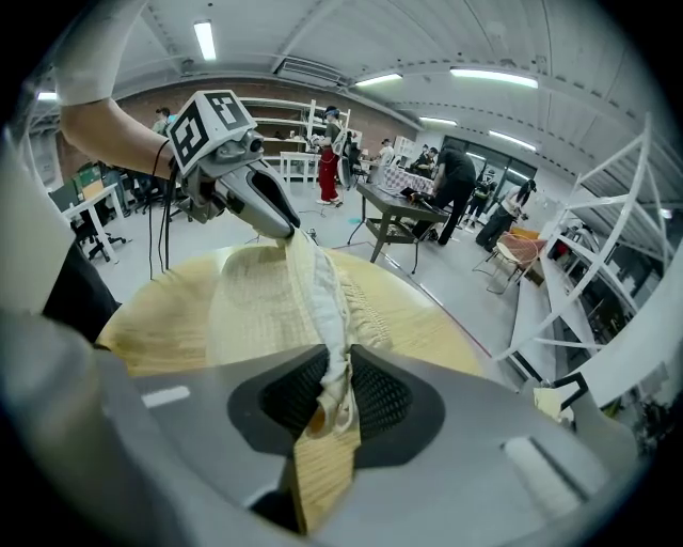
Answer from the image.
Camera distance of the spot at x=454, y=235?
About 2.78 metres.
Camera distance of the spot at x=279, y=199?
About 0.20 metres.
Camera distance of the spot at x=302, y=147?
About 3.52 metres.
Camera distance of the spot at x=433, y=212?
About 1.08 metres.
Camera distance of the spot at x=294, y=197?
About 2.77 metres.
